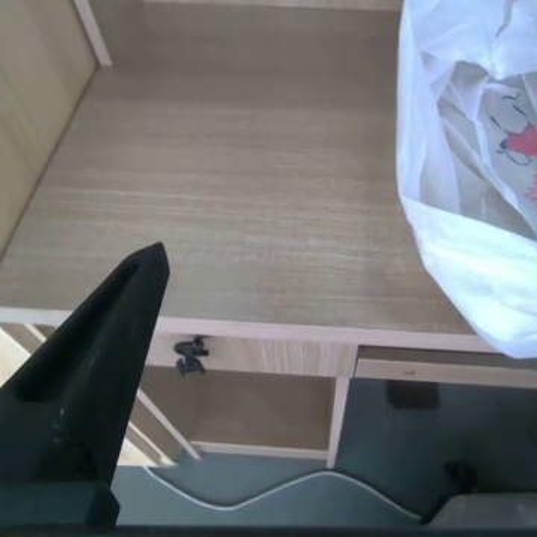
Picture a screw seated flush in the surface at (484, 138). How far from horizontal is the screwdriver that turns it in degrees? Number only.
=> 83
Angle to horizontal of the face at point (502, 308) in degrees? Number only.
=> 66
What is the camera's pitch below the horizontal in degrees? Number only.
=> 56
